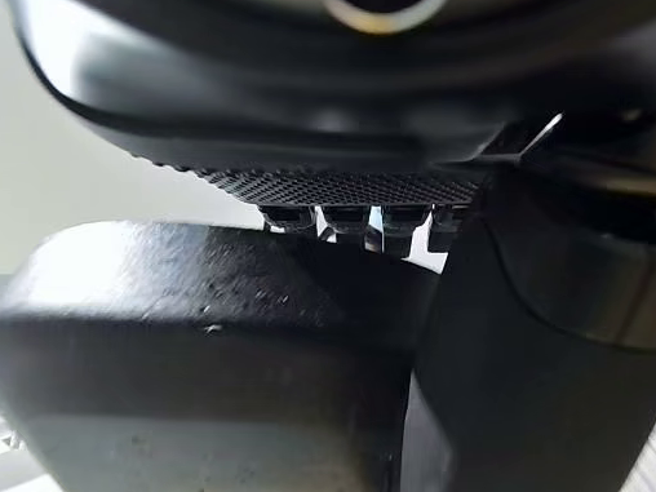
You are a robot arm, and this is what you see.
Range to the spot at (212, 284)? about 7.7cm
distance from the spot at (218, 440) to the spot at (212, 284)? about 3.0cm
distance from the spot at (398, 167) to the spot at (410, 473)? about 5.3cm
